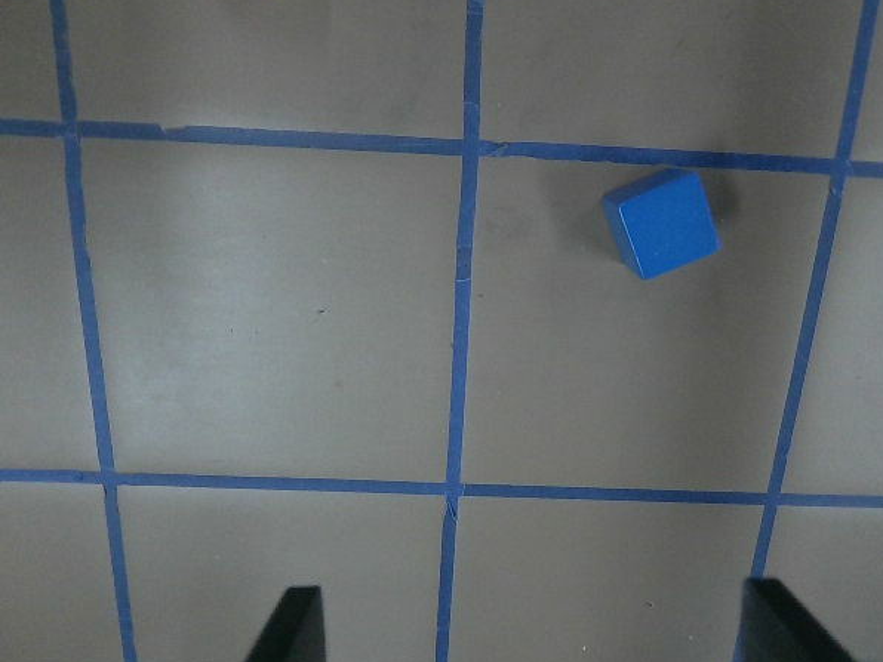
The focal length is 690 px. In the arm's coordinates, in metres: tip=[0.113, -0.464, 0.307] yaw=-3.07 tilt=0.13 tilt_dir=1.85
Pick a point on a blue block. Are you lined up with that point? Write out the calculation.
Blue block: at (660, 215)
Going straight down, the gripper lands at: (482, 326)
Gap right in the image ≈ 0.101 m
Gap up in the image ≈ 0.074 m
Image right, in the arm's axes = (cos(yaw), sin(yaw)) = (cos(-3.07), sin(-3.07)) = (-0.997, -0.072)
Image up, in the arm's axes = (-sin(yaw), cos(yaw)) = (0.072, -0.997)
Move = gap right × image right + gap up × image up = 0.101 × (-0.997, -0.072) + 0.074 × (0.072, -0.997) = (-0.095, -0.081) m
Goal = tip + move = (0.113, -0.464) + (-0.095, -0.081) = (0.018, -0.545) m
Distance to move = √((-0.095)² + (-0.081)²) = 0.125 m
Lined up (within 0.02 m)? 0.125 ≥ 0.02, so no
